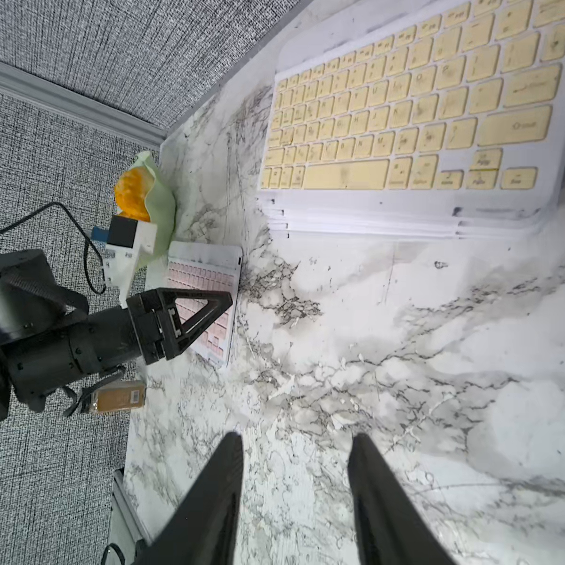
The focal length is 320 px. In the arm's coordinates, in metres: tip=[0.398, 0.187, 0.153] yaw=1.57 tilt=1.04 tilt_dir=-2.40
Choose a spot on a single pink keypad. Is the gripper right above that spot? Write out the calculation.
Single pink keypad: pixel (208, 279)
Going straight down, the gripper lands at: (479, 406)
Gap right in the picture ≈ -0.352 m
Gap up in the picture ≈ 0.126 m
Picture right, in the arm's axes = (cos(yaw), sin(yaw)) = (cos(1.57), sin(1.57)) = (0.001, 1.000)
Picture up, in the arm's axes = (-sin(yaw), cos(yaw)) = (-1.000, 0.001)
Move = gap right * picture right + gap up * picture up = -0.352 * (0.001, 1.000) + 0.126 * (-1.000, 0.001) = (-0.126, -0.352) m
Goal = tip + move = (0.398, 0.187) + (-0.126, -0.352) = (0.272, -0.165) m
Length of the move = sqrt((-0.126)^2 + (-0.352)^2) = 0.374 m
Lined up (within 0.02 m)? 0.374 >= 0.02, so no
